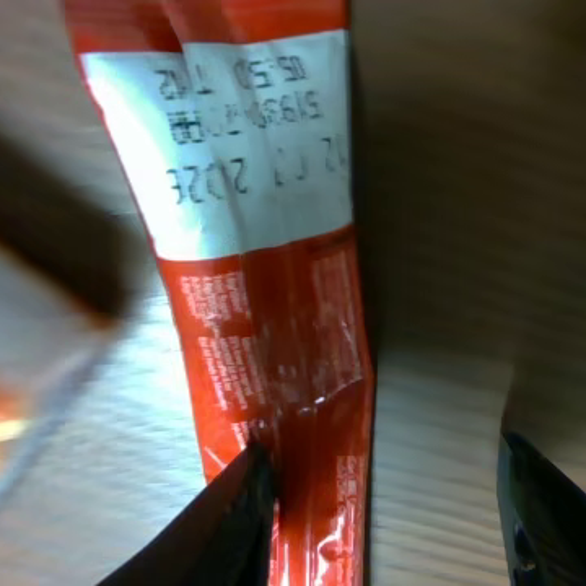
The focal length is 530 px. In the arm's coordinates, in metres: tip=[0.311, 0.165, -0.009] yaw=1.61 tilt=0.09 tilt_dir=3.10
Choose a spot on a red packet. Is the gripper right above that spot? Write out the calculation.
Red packet: pixel (217, 74)
Where the gripper would land: (371, 484)
Offset right in the picture ≈ -0.020 m
Offset up in the picture ≈ 0.068 m
Picture right, in the arm's axes = (cos(yaw), sin(yaw)) = (cos(1.61), sin(1.61)) = (-0.039, 0.999)
Picture up, in the arm's axes = (-sin(yaw), cos(yaw)) = (-0.999, -0.039)
Move = offset right × picture right + offset up × picture up = -0.020 × (-0.039, 0.999) + 0.068 × (-0.999, -0.039) = (-0.067, -0.023) m
New position = tip + move = (0.311, 0.165) + (-0.067, -0.023) = (0.244, 0.142) m
Distance to move = √((-0.067)² + (-0.023)²) = 0.071 m
Lined up (within 0.02 m)? 0.071 ≥ 0.02, so no
